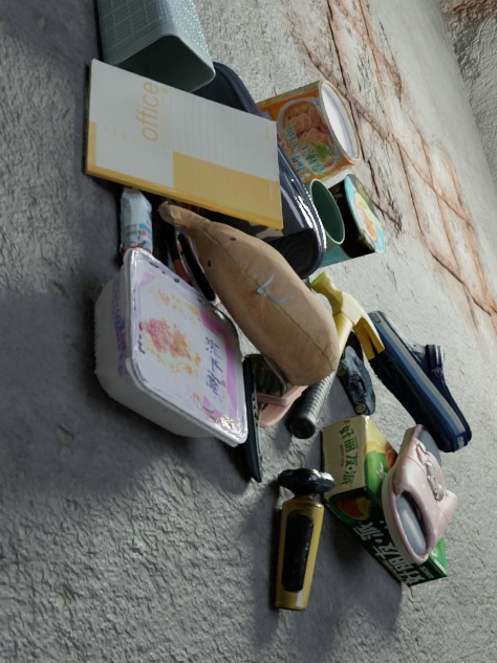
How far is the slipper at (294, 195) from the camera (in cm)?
105.6
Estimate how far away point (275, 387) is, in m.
1.016
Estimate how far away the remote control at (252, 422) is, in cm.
95.3
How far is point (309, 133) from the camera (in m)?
1.255
